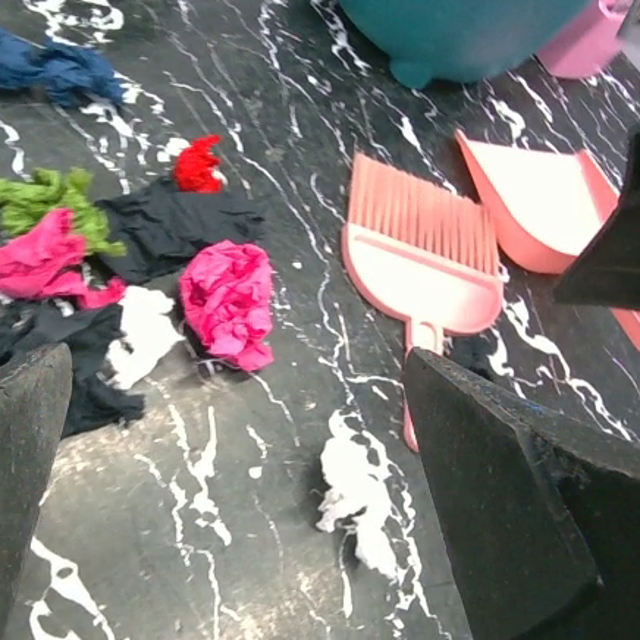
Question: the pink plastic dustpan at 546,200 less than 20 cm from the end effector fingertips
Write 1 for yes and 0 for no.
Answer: 0

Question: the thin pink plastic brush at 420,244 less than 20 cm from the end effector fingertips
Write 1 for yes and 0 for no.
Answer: 0

